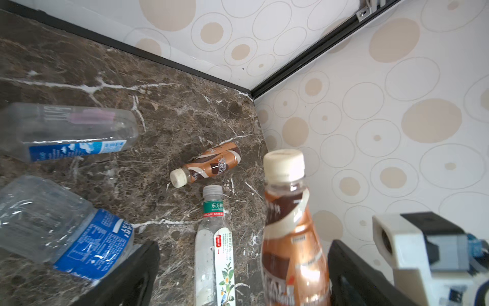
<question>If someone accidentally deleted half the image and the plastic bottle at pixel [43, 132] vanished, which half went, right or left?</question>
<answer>Left</answer>
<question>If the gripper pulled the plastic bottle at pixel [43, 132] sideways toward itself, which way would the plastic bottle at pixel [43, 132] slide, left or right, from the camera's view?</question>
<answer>Right</answer>
